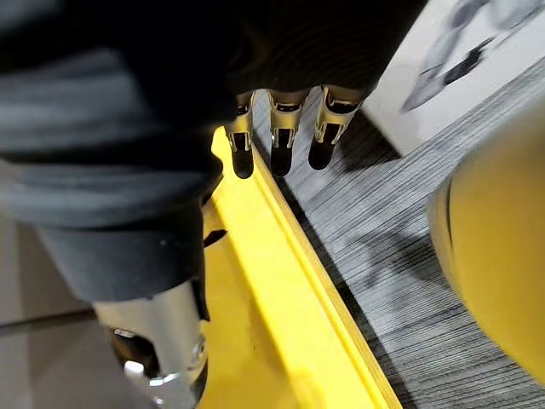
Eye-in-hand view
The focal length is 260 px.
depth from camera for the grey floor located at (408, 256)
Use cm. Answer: 53.1 cm
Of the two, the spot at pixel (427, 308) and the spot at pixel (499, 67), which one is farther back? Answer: The spot at pixel (427, 308)
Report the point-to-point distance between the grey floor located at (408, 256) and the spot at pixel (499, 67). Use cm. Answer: 36.1 cm
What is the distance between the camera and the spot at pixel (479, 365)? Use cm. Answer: 44.4 cm
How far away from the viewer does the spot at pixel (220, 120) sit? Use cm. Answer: 5.7 cm
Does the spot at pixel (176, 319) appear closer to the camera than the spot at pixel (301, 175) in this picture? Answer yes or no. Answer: Yes
